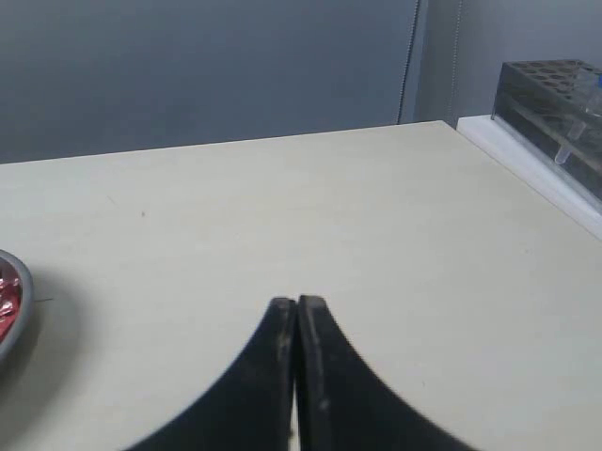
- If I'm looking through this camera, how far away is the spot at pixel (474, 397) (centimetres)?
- ~31.2cm
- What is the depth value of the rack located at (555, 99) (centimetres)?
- ~54.4cm
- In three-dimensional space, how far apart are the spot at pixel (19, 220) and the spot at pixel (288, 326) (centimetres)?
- ~51.1cm
